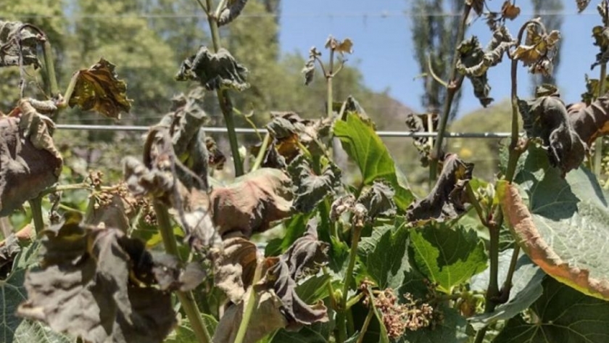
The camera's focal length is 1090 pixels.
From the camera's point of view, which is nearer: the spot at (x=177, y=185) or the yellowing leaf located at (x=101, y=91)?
the spot at (x=177, y=185)

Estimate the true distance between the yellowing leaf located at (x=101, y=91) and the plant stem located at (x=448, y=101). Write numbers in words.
forty-one centimetres

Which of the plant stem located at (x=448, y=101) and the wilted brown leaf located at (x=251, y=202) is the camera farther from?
the plant stem

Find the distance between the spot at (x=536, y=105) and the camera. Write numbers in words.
one hundred fourteen centimetres

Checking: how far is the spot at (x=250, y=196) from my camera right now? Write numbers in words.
one hundred eleven centimetres

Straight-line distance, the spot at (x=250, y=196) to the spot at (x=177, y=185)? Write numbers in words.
twenty-eight centimetres

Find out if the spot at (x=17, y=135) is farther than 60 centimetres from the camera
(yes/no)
yes

